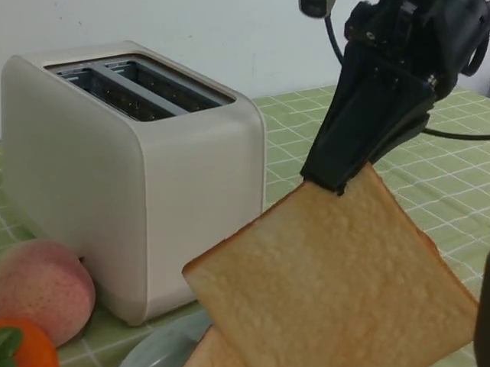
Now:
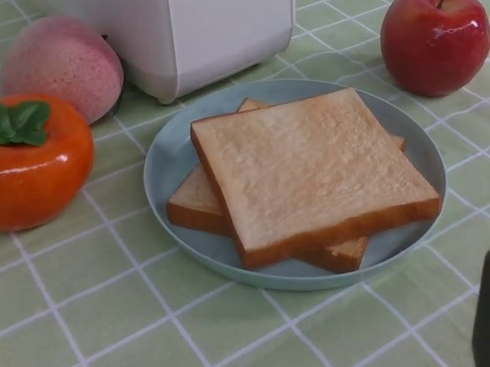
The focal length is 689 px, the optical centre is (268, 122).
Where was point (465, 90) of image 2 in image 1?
hidden
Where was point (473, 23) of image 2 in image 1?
hidden
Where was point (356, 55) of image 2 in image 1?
hidden
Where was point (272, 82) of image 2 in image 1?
hidden
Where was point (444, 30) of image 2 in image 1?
hidden
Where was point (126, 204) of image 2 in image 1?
out of view
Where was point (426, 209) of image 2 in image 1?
out of view
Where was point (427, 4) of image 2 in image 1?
hidden
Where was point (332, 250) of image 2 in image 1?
out of view
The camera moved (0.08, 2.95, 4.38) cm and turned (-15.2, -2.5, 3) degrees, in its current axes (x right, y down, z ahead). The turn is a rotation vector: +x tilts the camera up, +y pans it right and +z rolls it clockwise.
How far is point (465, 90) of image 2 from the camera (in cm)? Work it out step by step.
Match in image 1: hidden, so can't triangulate
Depth ≈ 53.6 cm
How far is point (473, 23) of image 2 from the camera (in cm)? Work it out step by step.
Match in image 1: hidden, so can't triangulate
Depth ≈ 49.0 cm
